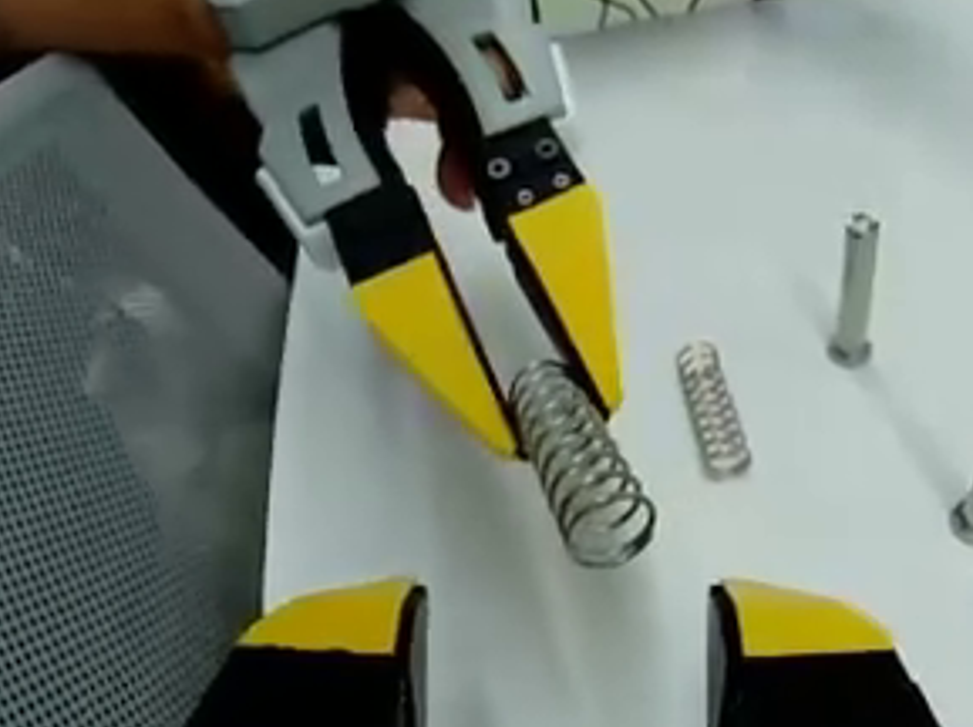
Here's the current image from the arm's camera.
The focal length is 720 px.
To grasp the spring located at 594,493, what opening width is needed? Approx. 1.6 cm
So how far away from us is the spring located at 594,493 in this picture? Approx. 12.5 cm
